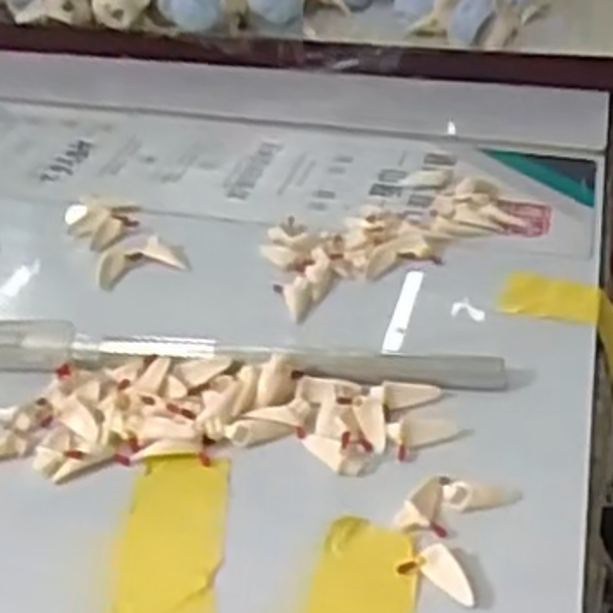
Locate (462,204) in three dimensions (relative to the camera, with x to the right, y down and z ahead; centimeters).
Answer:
(4.8, -3.1, 33.4)

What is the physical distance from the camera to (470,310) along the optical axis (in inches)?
11.32

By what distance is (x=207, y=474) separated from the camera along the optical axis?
0.779ft

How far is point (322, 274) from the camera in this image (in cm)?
30.5

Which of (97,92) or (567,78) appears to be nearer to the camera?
(567,78)

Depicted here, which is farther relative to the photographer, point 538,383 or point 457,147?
point 457,147

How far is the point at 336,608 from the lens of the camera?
203 millimetres

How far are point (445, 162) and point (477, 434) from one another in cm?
14.6

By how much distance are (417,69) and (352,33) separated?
5.7 centimetres

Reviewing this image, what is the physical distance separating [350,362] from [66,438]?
6.7 cm

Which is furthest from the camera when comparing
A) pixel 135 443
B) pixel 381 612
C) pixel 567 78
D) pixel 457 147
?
pixel 567 78

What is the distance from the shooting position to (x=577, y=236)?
32.6 centimetres

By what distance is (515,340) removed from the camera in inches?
10.97

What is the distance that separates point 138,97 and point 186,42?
3.2 centimetres

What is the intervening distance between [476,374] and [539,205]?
101 mm

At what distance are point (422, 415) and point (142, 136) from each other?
0.186m

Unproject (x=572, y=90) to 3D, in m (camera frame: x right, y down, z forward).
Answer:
(0.102, -0.083, 0.417)

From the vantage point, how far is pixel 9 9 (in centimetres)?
46.9

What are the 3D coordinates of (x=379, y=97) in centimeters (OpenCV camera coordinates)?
(2.9, -8.2, 43.5)

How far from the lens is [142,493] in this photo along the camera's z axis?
0.765 ft

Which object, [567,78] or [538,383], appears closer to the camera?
[538,383]

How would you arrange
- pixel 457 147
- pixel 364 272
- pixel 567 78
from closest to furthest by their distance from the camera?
pixel 364 272
pixel 457 147
pixel 567 78

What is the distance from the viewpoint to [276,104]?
444 mm
